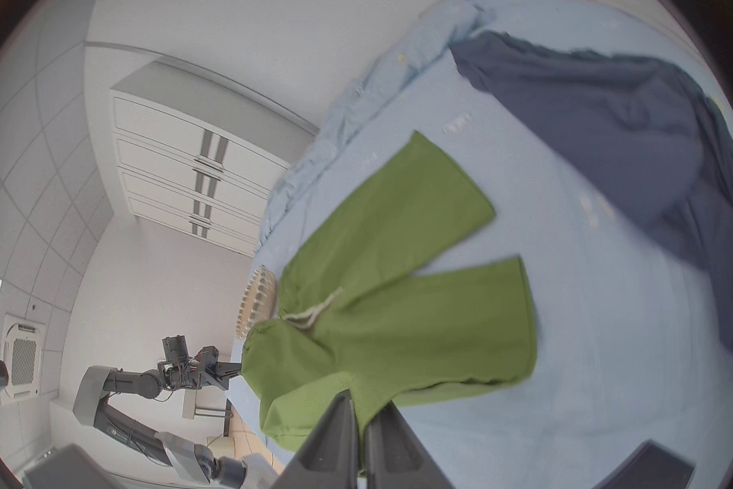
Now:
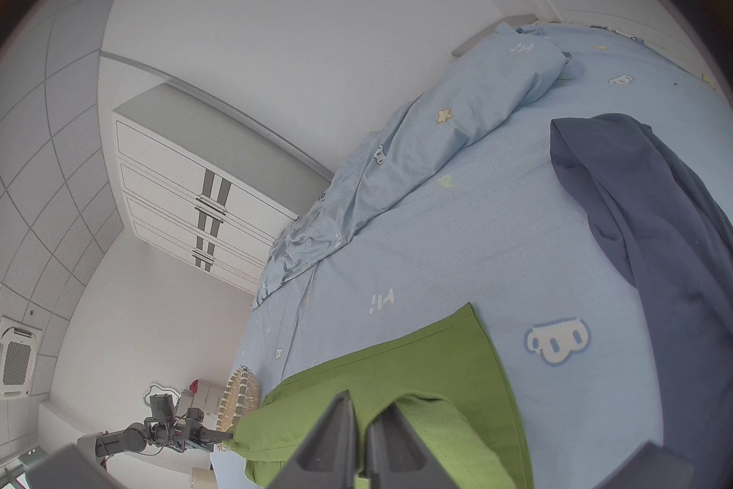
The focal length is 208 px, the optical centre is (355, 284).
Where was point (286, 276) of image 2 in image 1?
[288, 202]
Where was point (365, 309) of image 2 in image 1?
[358, 172]
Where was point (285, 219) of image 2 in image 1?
[281, 169]
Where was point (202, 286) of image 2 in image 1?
[200, 254]
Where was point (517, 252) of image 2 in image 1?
[438, 106]
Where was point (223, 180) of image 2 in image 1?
[221, 138]
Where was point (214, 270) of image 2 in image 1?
[211, 235]
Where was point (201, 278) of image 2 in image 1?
[198, 245]
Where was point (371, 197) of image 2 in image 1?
[356, 116]
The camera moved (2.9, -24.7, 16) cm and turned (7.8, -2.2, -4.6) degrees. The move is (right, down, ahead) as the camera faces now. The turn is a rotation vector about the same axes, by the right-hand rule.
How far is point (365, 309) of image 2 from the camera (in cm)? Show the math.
Match in image 1: (358, 172)
Lens distortion: too large to triangulate
Estimated depth ≈ 34.1 cm
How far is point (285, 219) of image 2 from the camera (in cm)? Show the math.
Match in image 1: (281, 169)
Lens distortion: too large to triangulate
Estimated depth ≈ 128.3 cm
